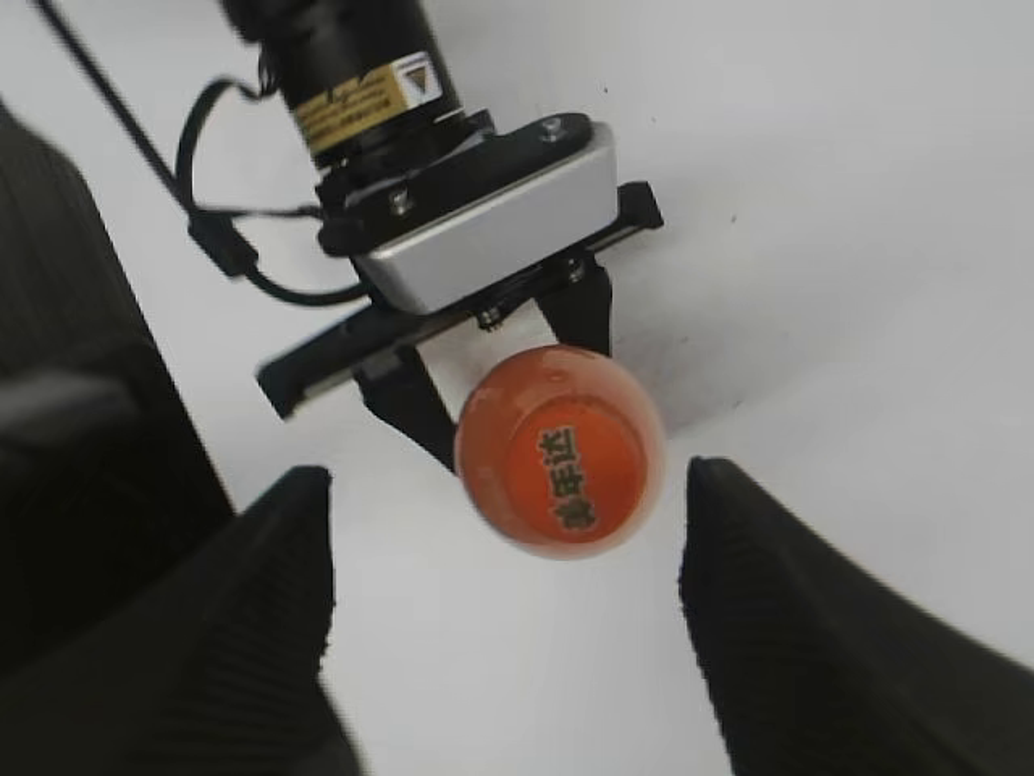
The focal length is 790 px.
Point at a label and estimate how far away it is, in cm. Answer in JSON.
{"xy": [357, 105], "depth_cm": 25.2}
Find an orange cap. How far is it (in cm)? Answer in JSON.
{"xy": [561, 437], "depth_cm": 16.6}
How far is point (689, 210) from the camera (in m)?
0.420
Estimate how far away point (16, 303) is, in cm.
104.8
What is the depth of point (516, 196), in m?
0.204
